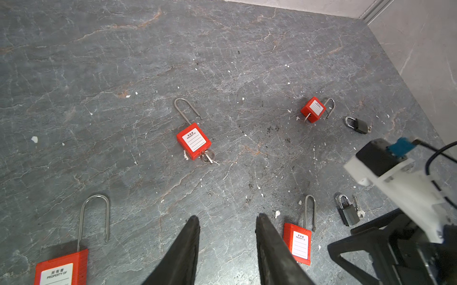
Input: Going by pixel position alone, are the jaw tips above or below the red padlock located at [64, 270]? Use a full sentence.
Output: The jaw tips appear above the red padlock located at [64, 270] in the image.
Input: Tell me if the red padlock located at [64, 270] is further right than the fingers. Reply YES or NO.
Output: NO
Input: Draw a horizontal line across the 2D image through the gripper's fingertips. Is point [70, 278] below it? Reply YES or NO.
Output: YES.
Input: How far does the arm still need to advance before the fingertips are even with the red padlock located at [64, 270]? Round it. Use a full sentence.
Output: The forward offset of the red padlock located at [64, 270] from the gripper's fingertips along the gripper's pointing direction is 3cm.
